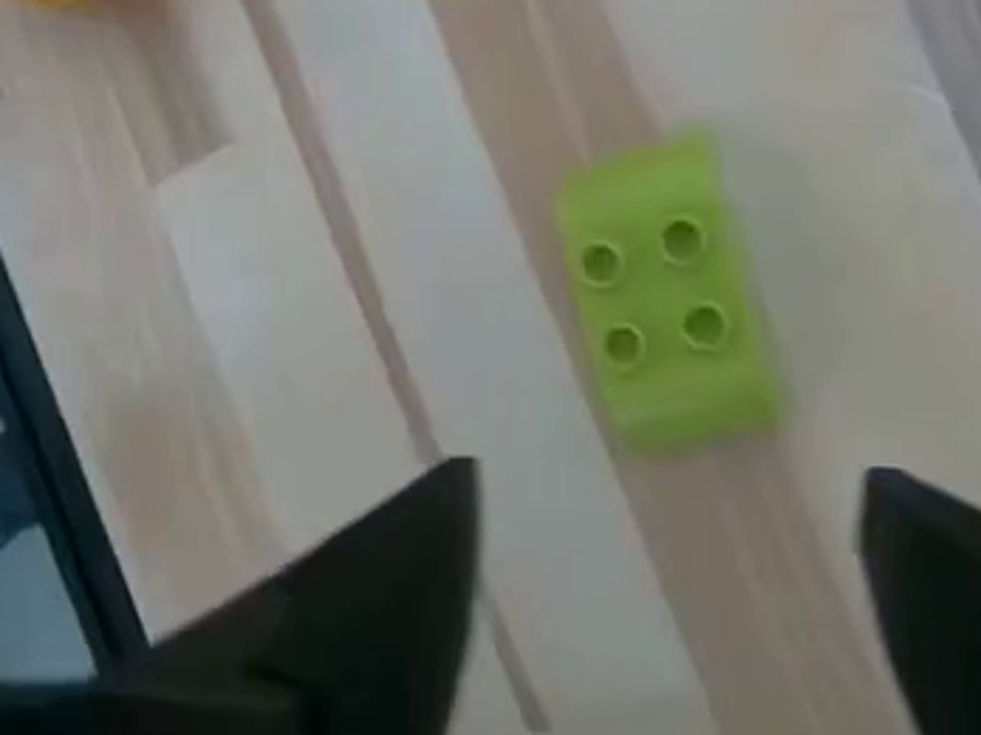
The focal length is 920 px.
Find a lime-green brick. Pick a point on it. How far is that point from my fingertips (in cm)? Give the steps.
Where the fingertips would meet: pixel (674, 499), depth: about 10.9 cm
Lime-green brick: pixel (657, 264), depth: about 17.1 cm
Forward = object depth - fingertip depth = 17.1 - 10.9 = 6.2 cm
Right of the fingertips: about 0.3 cm
Down from the fingertips: about -3.3 cm
Total distance = sqrt(forward^2 + right^2 + down^2) = sqrt(6.2^2 + 0.3^2 + (-3.3)^2) = 7.0 cm
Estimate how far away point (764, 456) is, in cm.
19.0
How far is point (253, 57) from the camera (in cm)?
21.8
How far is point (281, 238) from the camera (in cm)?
22.0
